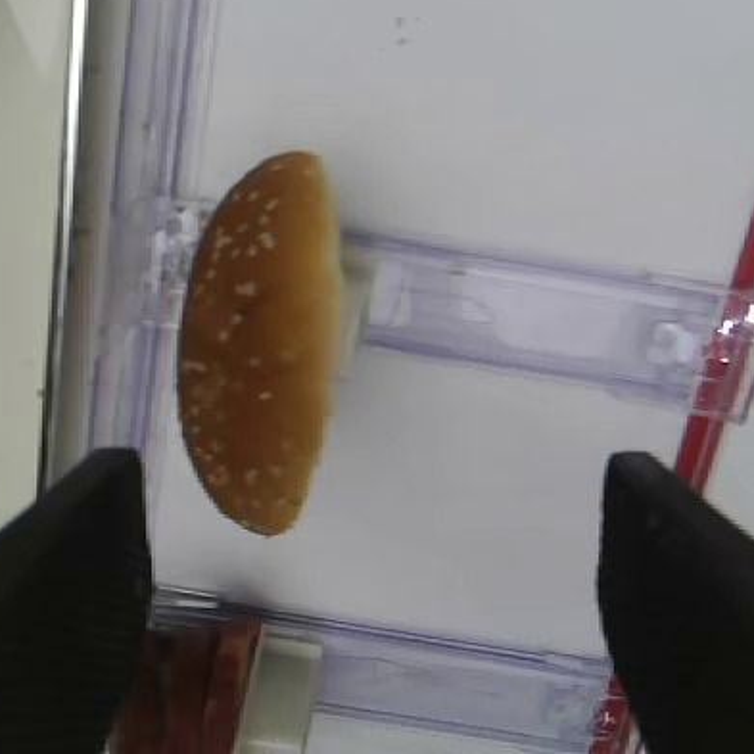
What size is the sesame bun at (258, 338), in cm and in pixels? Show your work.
Actual span ~ 8.3 cm
Edge pixels: (232, 518), (286, 153)
Span in pixels = sqrt((286 - 232)**2 + (518 - 153)**2) = 369 px
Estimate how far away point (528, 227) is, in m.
0.258
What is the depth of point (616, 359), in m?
0.269
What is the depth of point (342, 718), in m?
0.310
